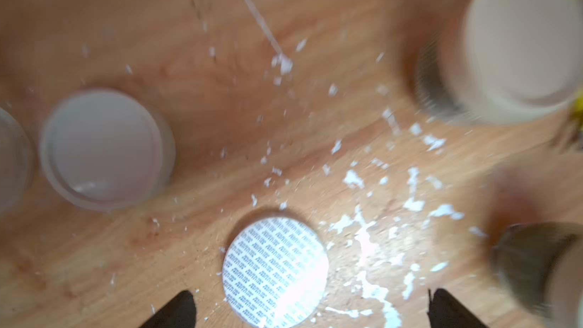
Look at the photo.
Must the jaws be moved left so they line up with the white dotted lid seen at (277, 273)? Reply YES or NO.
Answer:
YES.
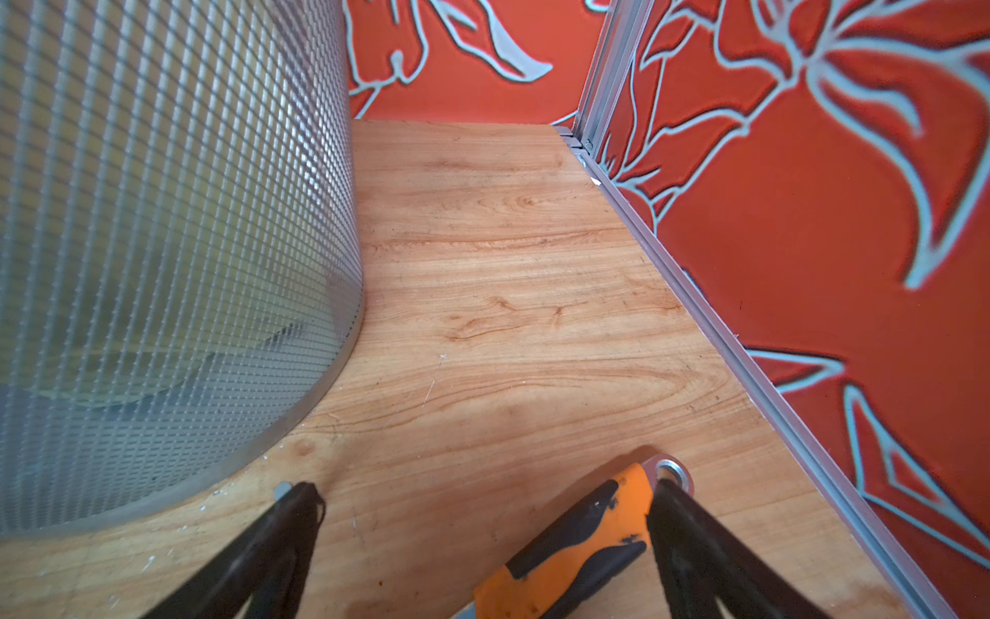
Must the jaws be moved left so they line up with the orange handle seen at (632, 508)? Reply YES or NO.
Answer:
NO.
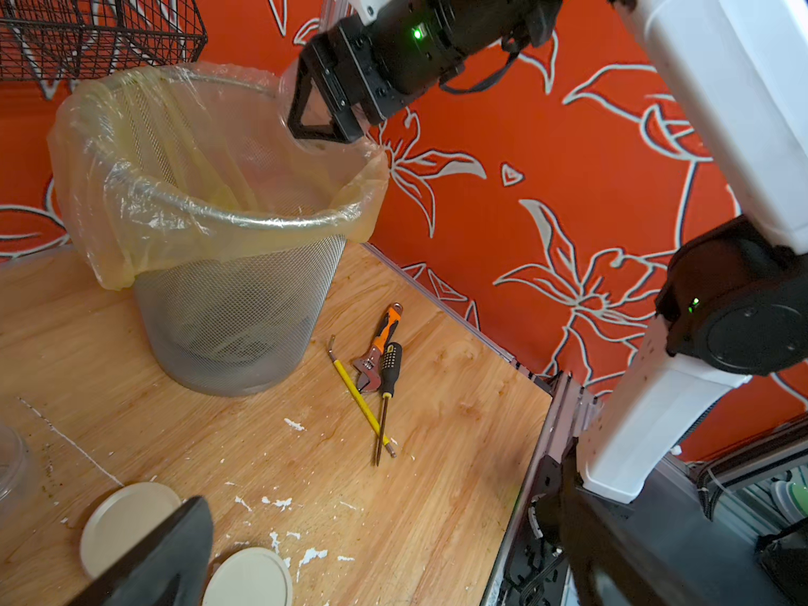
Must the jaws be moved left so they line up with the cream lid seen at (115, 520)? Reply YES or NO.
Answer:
YES.
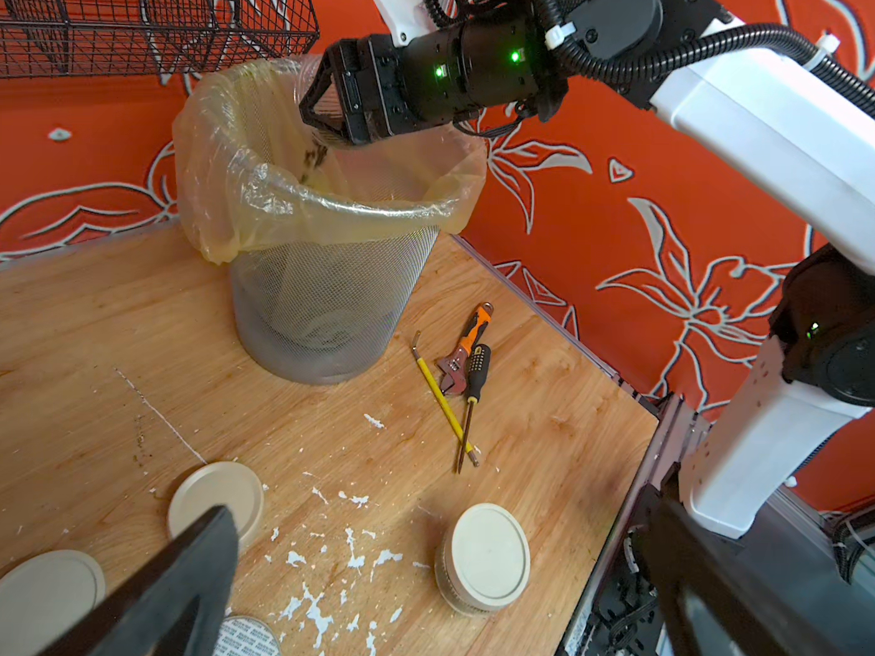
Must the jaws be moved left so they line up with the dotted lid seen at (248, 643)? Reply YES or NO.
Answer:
YES.
